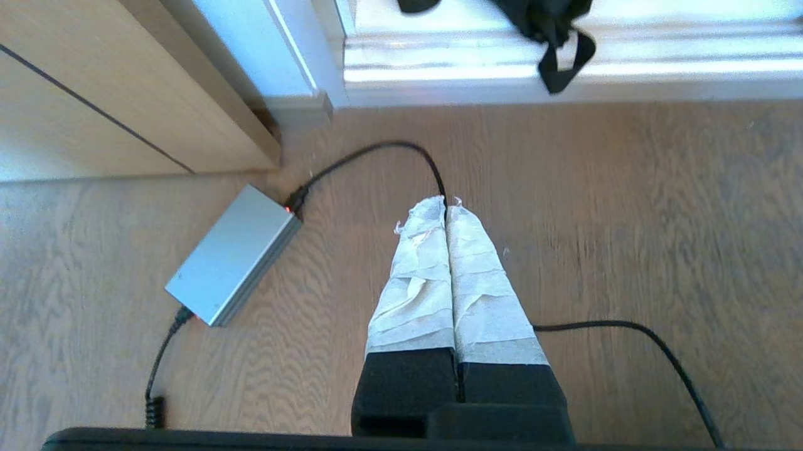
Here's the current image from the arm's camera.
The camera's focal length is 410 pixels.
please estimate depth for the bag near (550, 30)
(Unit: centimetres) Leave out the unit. 65.3
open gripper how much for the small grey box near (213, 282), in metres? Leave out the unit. 0.115
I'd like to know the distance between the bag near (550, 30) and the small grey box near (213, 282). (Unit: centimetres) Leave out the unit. 68.0
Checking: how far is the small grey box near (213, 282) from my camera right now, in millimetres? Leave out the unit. 655
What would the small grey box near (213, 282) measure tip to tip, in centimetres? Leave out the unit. 21.8
